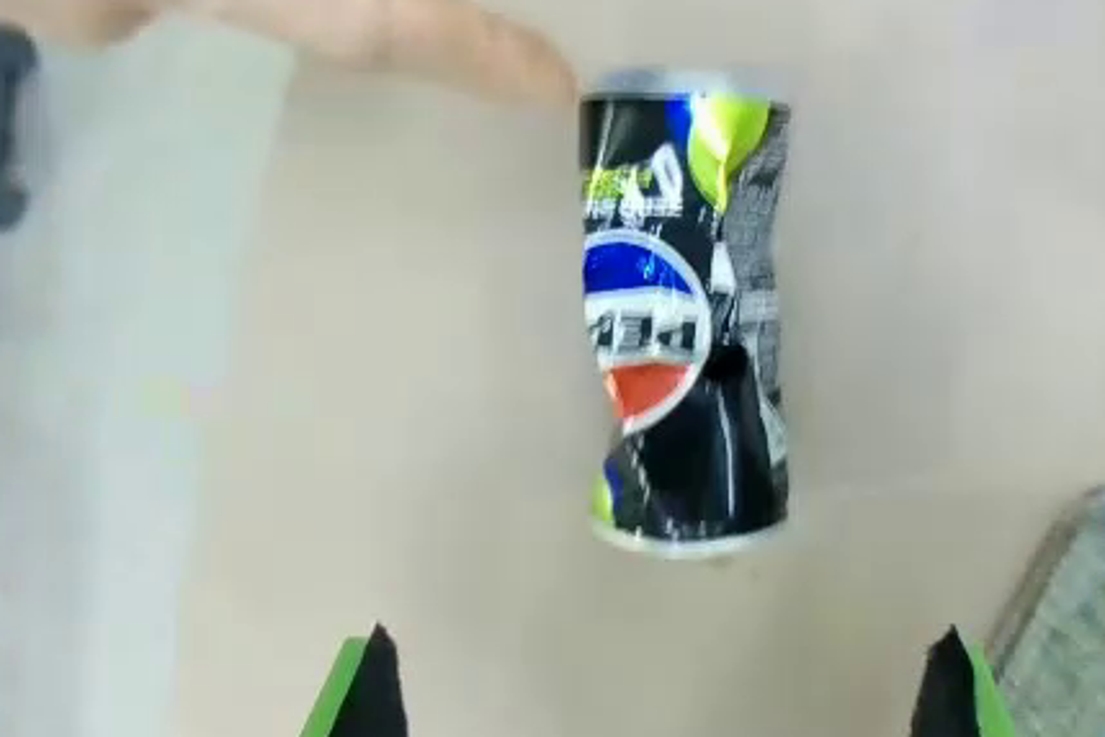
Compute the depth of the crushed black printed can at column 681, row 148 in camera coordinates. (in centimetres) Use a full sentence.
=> The range from the camera to the crushed black printed can at column 681, row 148 is 19.7 centimetres.
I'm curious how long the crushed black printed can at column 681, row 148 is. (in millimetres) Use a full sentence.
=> The longest visible dimension of the crushed black printed can at column 681, row 148 is 108 millimetres.
